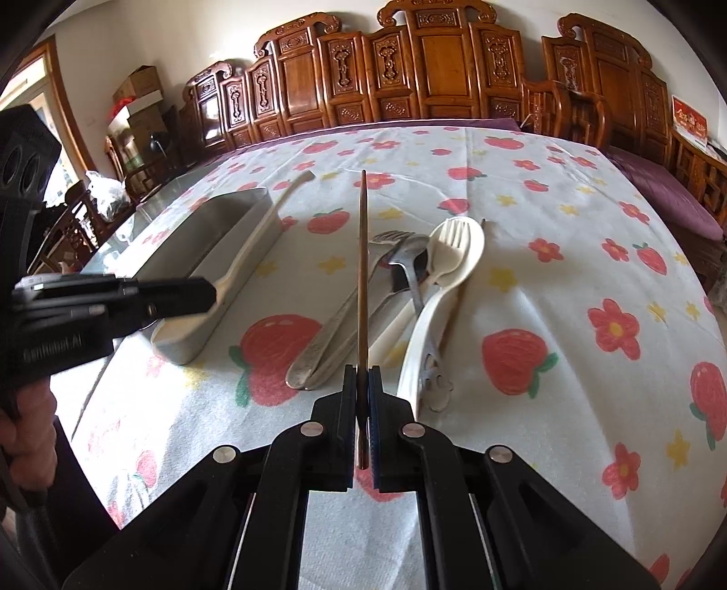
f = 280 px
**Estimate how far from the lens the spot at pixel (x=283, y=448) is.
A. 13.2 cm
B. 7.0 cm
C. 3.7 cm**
B

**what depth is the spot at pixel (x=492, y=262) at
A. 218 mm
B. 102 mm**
A

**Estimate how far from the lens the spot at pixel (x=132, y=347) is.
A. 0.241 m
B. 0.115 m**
A

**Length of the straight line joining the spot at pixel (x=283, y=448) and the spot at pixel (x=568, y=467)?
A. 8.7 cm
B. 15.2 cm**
B

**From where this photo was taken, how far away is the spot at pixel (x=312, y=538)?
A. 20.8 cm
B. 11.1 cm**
B

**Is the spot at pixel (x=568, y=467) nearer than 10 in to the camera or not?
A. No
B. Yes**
B

